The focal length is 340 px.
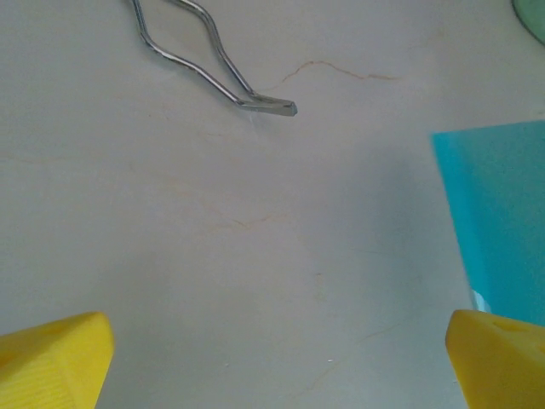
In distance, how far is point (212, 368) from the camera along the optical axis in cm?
15.5

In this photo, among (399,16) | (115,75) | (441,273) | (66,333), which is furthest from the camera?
(399,16)

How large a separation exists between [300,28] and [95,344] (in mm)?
202

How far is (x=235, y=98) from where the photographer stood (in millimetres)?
179

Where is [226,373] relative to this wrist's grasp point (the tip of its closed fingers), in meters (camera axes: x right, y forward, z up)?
(-0.023, 0.064, -0.045)

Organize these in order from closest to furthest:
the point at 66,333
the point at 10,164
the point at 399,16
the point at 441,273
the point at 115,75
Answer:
1. the point at 66,333
2. the point at 10,164
3. the point at 115,75
4. the point at 441,273
5. the point at 399,16

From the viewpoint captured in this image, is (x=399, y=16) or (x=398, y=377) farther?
(x=399, y=16)

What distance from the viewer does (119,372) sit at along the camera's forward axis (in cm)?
14.2

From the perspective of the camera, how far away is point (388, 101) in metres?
0.226

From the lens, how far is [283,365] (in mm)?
168

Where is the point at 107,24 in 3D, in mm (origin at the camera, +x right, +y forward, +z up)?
(-83, 165, 90)

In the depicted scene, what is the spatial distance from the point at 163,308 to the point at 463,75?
27.1 centimetres

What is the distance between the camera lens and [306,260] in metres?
0.182

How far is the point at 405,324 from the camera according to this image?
0.199 m

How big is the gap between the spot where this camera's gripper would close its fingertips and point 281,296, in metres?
0.081

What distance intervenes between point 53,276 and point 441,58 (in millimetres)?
287

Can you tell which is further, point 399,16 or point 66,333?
point 399,16

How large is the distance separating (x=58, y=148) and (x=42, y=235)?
3.9 cm

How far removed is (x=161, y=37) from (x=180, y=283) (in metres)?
0.126

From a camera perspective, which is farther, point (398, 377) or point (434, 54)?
point (434, 54)

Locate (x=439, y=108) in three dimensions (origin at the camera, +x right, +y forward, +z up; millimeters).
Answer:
(122, 243, 70)

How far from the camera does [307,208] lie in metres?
0.189

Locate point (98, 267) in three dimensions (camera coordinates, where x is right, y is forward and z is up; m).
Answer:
(-0.077, 0.146, -0.028)

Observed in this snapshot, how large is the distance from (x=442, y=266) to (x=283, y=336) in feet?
0.388

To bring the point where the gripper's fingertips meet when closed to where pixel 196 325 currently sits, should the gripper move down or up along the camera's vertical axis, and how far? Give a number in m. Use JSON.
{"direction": "down", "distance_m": 0.022}

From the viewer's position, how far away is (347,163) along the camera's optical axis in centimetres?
20.4

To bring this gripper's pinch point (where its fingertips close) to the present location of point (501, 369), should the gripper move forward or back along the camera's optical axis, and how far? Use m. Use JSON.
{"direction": "back", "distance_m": 0.021}
